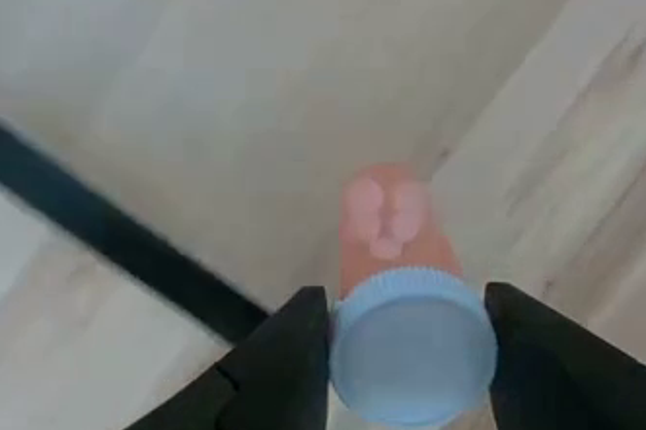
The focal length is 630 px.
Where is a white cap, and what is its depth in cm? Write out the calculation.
Position in the image: (413, 349)
Edges: (331, 347), (495, 347)
Size in pixels = 495 - 331 = 164 px
True size ≈ 2.4 cm
Distance = focal length × true size / size in pixels = 630 × 2.4 / 164 = 9.2 cm
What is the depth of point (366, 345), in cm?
9.3
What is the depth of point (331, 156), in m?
0.174
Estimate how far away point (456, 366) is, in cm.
9.4
